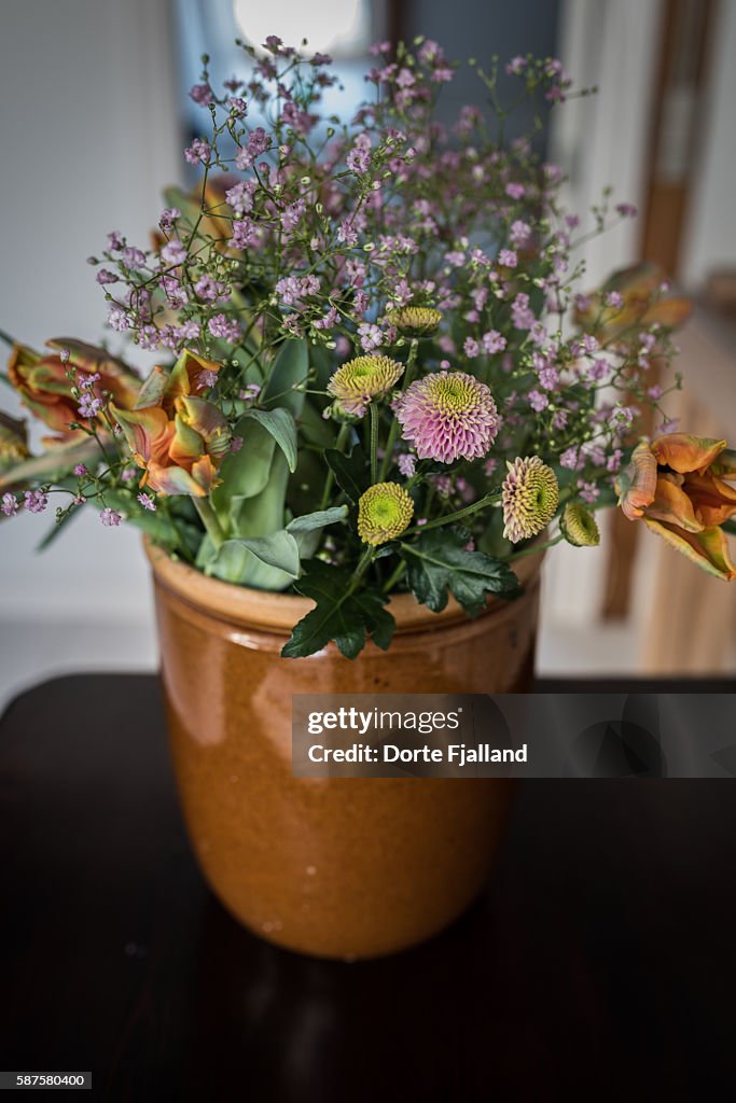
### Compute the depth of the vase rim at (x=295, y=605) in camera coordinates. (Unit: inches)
28.0

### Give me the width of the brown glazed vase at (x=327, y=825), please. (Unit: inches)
8.0

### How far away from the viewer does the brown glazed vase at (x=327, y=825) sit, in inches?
30.1

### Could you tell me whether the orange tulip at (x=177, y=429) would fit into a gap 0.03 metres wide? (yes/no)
No.

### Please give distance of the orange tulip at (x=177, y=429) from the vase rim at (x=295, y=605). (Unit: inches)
5.1

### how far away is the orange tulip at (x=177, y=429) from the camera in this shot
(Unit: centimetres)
61.3

